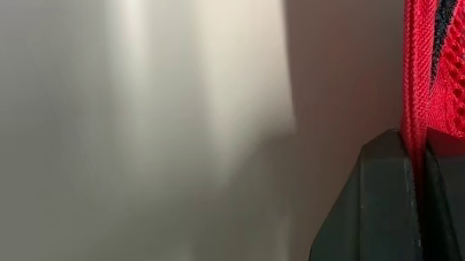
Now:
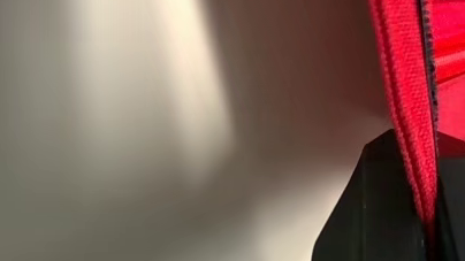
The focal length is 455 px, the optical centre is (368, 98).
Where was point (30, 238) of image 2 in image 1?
out of view
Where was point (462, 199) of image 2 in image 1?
on the gripper
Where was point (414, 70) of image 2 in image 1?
moved
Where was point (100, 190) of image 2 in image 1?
out of view
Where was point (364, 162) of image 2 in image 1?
on the gripper
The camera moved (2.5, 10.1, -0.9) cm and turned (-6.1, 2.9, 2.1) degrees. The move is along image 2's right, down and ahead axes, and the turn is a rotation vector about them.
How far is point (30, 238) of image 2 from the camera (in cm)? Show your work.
Same point in image 1: out of view, so can't triangulate
Depth by eye: about 6.5 cm
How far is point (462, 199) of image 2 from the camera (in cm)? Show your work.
Same point in image 1: it moves with the camera, so can't triangulate
Depth by eye: about 6.5 cm
